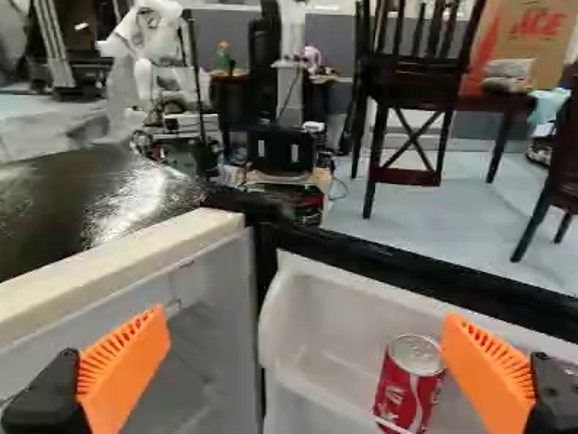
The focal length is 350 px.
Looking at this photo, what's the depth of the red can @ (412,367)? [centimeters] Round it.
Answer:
That's 31 centimeters.
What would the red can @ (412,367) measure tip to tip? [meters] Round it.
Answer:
Approximately 0.09 meters.
